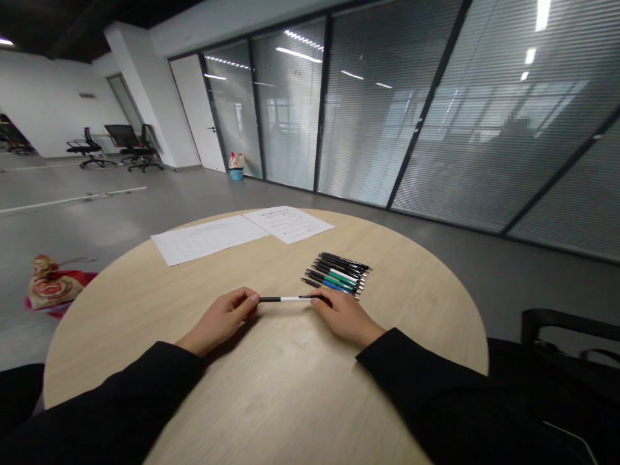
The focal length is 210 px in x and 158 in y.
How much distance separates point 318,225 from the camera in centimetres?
74.5

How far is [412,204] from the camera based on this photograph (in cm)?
264.3

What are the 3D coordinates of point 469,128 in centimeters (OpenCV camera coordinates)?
(578.4, -503.0, 778.5)

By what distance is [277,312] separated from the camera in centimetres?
39.2

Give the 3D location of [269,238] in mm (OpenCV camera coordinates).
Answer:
(-129, 25, 646)

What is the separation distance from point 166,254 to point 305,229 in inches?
16.46

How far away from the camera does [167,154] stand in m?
4.755

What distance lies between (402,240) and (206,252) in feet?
1.958

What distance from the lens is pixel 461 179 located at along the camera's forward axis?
3151 mm

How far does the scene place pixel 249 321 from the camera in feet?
1.222

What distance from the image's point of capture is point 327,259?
551 millimetres

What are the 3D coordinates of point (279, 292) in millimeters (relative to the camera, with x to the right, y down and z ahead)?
(-67, 172, 439)

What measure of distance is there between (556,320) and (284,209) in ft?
3.065

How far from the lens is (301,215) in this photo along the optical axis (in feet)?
2.661

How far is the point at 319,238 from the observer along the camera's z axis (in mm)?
665
